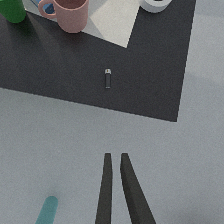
Q: Checking: how far is the battery located at (107, 78) from my camera right now?
A: 41.0 cm.
Q: Which is the far one, the spot at (198, 223) or the mug located at (67, 16)?
A: The spot at (198, 223).
Q: Looking at this photo, would you say the spot at (82, 137) is nearer to the camera than the spot at (214, 85)?
A: Yes.
Q: What's the depth of the spot at (134, 45) in this frame?
A: 44.4 cm.
